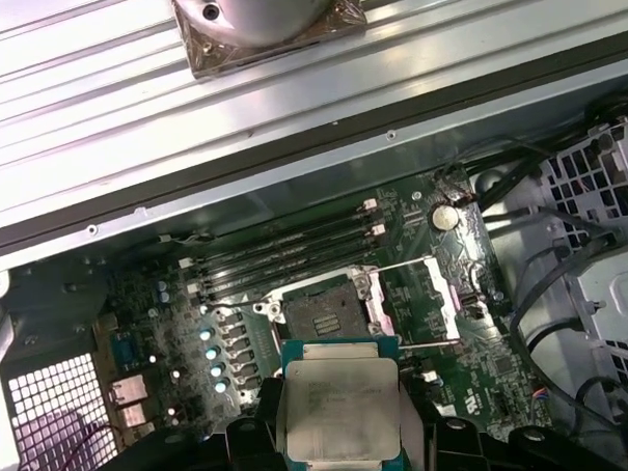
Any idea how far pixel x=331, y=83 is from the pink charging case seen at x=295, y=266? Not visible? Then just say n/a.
n/a

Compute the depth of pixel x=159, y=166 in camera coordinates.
Around 14.3 inches

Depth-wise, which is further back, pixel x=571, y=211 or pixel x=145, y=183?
Pixel x=571, y=211

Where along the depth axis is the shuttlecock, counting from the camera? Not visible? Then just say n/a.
n/a

